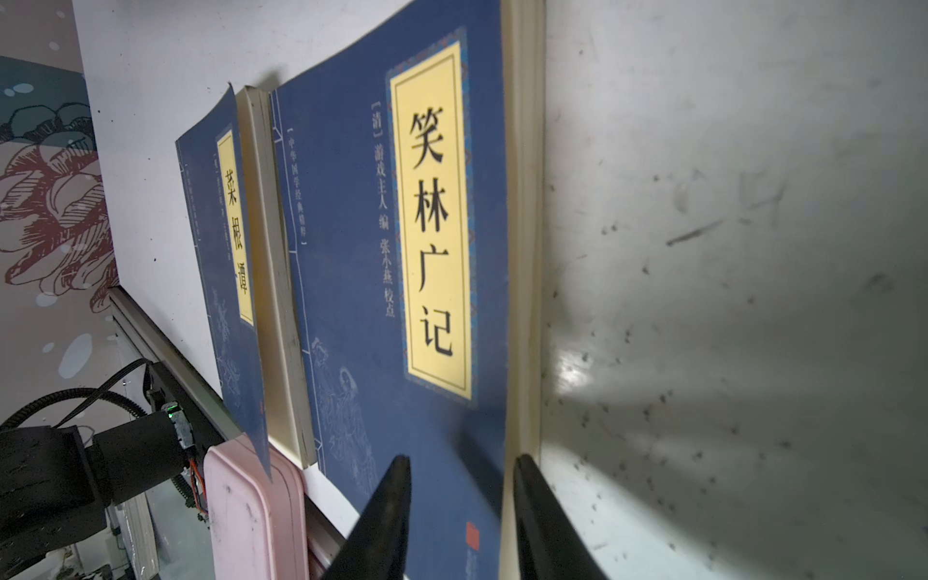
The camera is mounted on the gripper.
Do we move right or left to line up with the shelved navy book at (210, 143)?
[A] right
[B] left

B

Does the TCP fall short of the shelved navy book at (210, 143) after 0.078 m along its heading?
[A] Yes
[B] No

A

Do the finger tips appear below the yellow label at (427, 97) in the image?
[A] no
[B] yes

B

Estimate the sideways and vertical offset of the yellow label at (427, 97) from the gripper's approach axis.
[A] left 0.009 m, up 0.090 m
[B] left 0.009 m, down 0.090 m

A

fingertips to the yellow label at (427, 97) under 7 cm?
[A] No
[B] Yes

A

